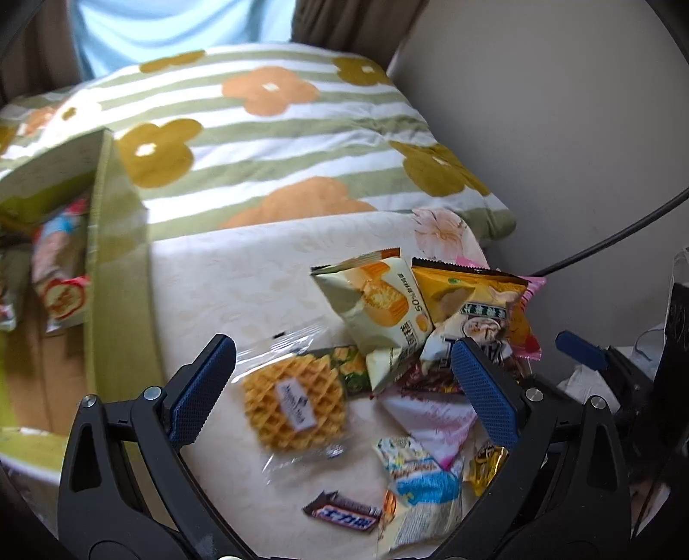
[request] In this image, is the yellow foil packet at (371, 290) narrower than 3 centimeters?
1) No
2) Yes
[reply] 1) No
[request] What's the distance from my viewpoint to the yellow foil packet at (371, 290)?
1) 20 centimeters
2) 37 centimeters
[reply] 1) 20 centimeters
